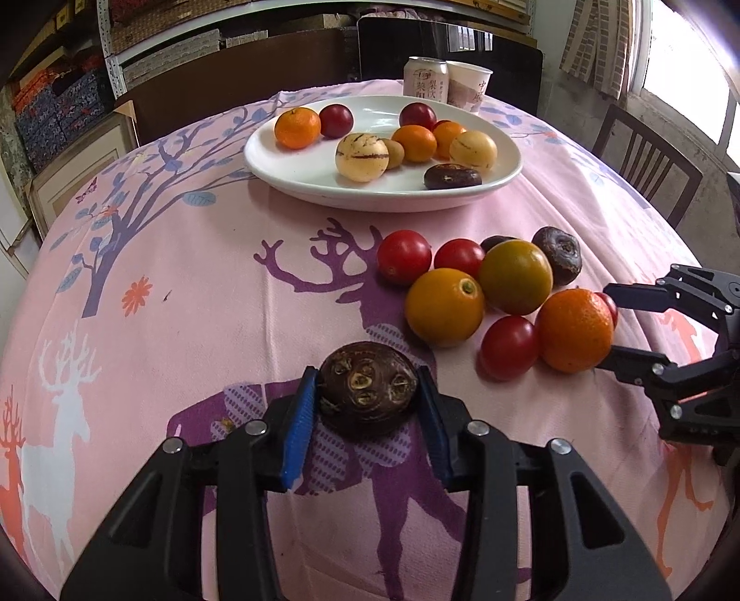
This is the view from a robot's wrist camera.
> Cropping away the upper part of the picture bit by bit, which of the dark brown fruit at pixel (368, 383) or the paper cup is the last to remain?
[1] the paper cup
[2] the dark brown fruit
2
> If this photo were flipped upside down, would the paper cup appear below the dark brown fruit at pixel (368, 383)?
[1] yes
[2] no
1
> With +z pointing forward from the camera, does the dark brown fruit at pixel (368, 383) have the greater z coordinate compared with the paper cup?
[1] no
[2] yes
1
> Does the paper cup fail to be farther from the camera than the dark brown fruit at pixel (368, 383)?
[1] no
[2] yes
1
